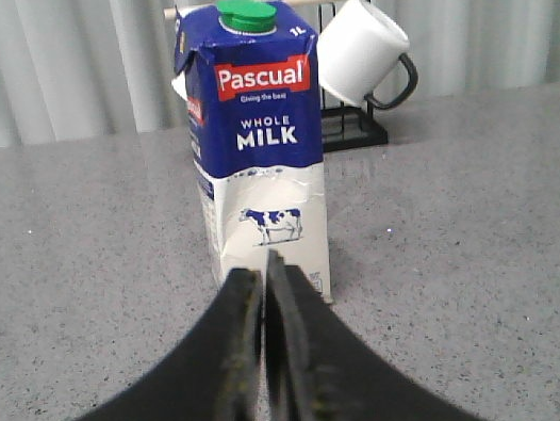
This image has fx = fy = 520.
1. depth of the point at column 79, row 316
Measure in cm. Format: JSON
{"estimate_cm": 38.8}
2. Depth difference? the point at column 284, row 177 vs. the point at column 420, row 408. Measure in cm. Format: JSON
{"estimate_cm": 24.8}
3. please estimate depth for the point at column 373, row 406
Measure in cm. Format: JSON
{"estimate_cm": 6.6}
